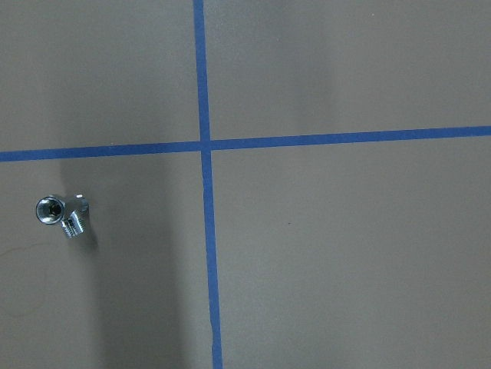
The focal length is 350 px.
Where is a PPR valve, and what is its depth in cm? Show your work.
Location: (55, 209)
Opposite edges: (37, 216), (84, 216)
Size in the image = 84 − 37 = 47 px
True size ≈ 4.4 cm
Depth = focal length × true size ÷ size in the image = 350 × 4.4 ÷ 47 = 32.8 cm
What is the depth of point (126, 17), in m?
0.35
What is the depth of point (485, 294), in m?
0.38
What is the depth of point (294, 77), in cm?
36.0
